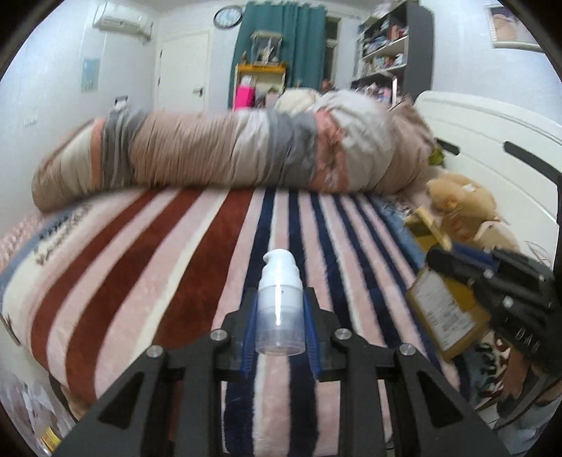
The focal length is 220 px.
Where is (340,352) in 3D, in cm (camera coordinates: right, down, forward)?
(2.4, 4.6, 7.5)

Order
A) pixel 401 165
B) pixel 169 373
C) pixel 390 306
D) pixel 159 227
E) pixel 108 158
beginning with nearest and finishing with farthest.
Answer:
1. pixel 169 373
2. pixel 390 306
3. pixel 159 227
4. pixel 108 158
5. pixel 401 165

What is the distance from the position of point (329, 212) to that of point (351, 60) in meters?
2.910

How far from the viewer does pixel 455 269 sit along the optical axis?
4.06 inches

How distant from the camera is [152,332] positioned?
231 millimetres

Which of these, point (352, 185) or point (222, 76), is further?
point (222, 76)

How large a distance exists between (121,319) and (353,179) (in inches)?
26.97

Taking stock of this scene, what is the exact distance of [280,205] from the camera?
1.922 ft

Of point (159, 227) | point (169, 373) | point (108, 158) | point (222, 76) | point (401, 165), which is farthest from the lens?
point (222, 76)

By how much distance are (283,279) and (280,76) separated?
293.7cm

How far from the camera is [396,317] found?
0.974 ft

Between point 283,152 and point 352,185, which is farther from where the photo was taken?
point 352,185

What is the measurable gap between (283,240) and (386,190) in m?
0.495

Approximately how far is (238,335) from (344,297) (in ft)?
0.920

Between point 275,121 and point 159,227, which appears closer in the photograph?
point 159,227

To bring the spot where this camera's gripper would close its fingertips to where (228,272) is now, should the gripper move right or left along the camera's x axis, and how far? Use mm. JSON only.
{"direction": "left", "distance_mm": 86}

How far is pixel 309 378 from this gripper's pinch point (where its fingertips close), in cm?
16.0

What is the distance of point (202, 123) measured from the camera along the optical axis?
53.3cm

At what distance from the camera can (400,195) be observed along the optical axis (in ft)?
2.415

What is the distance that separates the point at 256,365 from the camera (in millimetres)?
223

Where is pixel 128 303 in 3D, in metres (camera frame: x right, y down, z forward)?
(-0.231, 0.100, 0.258)

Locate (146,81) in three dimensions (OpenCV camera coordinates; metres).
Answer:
(-1.932, -2.259, 2.030)

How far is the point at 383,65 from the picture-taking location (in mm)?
1394

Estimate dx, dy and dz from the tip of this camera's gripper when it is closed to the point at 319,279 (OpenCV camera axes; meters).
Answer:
(0.068, 0.036, 0.229)

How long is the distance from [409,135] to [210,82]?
290.9 cm

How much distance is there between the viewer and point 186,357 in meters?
0.068

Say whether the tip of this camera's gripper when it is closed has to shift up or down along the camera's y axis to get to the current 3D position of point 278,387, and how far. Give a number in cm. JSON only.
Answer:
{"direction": "down", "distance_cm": 13.5}
